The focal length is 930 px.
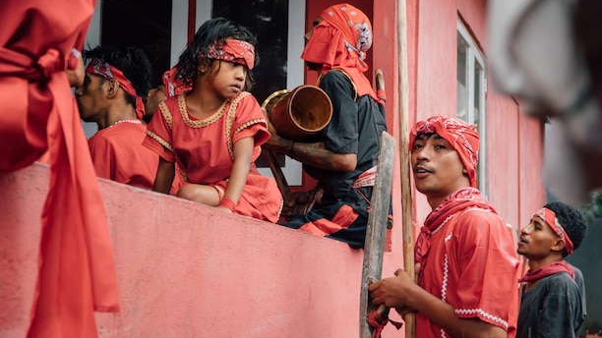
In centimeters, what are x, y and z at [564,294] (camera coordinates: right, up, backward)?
(165, -79, -582)

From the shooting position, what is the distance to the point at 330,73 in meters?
5.31

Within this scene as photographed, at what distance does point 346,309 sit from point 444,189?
1.34 metres

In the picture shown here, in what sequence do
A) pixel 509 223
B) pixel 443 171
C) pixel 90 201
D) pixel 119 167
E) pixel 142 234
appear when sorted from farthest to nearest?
pixel 509 223
pixel 119 167
pixel 443 171
pixel 142 234
pixel 90 201

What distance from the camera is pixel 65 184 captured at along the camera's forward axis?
2324 mm

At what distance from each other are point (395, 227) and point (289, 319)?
1.85 metres

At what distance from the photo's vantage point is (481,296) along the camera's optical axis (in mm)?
3518

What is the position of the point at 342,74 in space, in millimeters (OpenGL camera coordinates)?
(240, 544, -5317)

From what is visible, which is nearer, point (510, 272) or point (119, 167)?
point (510, 272)

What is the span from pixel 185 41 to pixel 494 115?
185 inches

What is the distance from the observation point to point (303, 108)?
17.1ft

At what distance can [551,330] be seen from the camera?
220 inches

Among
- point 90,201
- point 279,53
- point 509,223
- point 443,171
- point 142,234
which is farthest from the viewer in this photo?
point 509,223

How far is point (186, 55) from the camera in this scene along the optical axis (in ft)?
14.5

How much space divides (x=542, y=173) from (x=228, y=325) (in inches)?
106

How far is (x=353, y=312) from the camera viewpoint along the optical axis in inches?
207

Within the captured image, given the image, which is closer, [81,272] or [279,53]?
[81,272]

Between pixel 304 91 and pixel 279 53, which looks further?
pixel 279 53

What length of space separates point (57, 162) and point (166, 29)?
459 cm

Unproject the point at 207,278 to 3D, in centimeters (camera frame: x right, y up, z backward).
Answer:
(-36, -42, -355)

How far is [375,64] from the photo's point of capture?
609 centimetres

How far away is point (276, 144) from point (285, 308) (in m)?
1.23

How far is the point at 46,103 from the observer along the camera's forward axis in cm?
230
